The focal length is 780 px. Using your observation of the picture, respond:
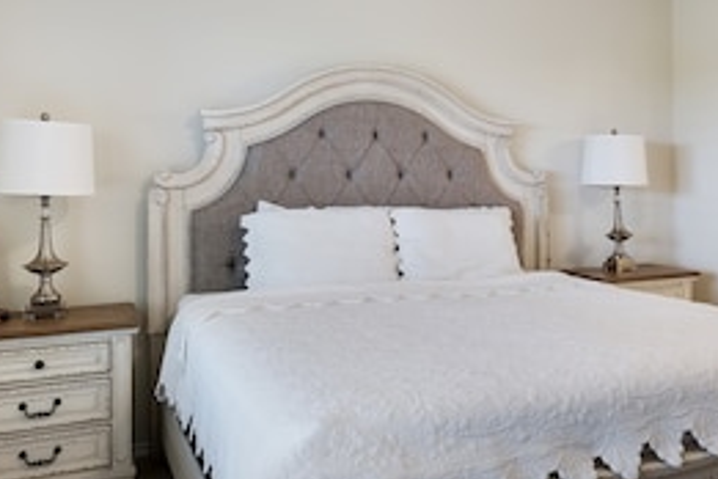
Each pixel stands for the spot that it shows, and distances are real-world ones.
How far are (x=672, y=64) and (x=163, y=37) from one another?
2.90 meters

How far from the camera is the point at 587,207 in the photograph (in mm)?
4296

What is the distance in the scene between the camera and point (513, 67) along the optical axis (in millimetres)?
4107

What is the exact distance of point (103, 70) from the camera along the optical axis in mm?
3483

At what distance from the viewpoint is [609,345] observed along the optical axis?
6.94 ft

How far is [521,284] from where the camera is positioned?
3.26 meters

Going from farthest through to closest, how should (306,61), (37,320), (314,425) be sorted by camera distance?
(306,61) > (37,320) > (314,425)

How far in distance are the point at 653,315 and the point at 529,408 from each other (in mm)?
972

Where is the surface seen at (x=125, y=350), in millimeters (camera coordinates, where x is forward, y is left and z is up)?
(3067, 820, -395)

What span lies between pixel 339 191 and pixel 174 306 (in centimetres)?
87

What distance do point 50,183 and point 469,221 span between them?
171 cm

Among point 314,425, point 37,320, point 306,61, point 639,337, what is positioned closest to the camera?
point 314,425

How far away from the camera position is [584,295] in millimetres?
2992

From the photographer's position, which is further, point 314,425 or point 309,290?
point 309,290

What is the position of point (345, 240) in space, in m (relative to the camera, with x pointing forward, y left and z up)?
(3.35, 0.03, 0.00)

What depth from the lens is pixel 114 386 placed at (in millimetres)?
3077

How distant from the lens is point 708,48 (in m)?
4.16

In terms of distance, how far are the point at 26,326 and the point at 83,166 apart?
0.60 metres

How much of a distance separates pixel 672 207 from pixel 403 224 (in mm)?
1939

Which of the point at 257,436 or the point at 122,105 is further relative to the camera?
the point at 122,105

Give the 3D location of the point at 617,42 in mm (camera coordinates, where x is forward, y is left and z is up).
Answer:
(4313, -1534, 1161)

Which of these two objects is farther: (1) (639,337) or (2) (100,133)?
(2) (100,133)

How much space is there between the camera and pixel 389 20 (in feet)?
12.7
